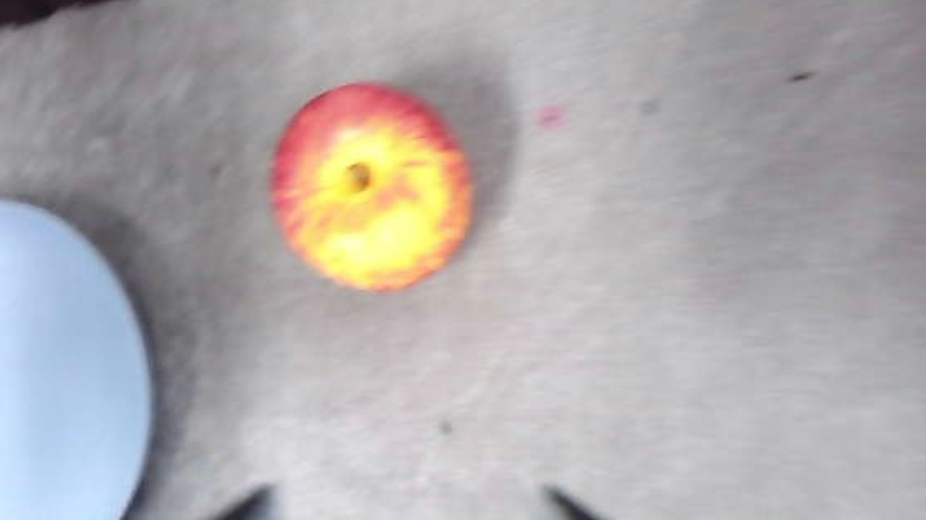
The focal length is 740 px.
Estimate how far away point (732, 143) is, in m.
0.274
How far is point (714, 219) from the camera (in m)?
0.276
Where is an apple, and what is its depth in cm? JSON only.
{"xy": [371, 185], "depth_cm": 26.0}
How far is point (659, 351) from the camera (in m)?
0.283
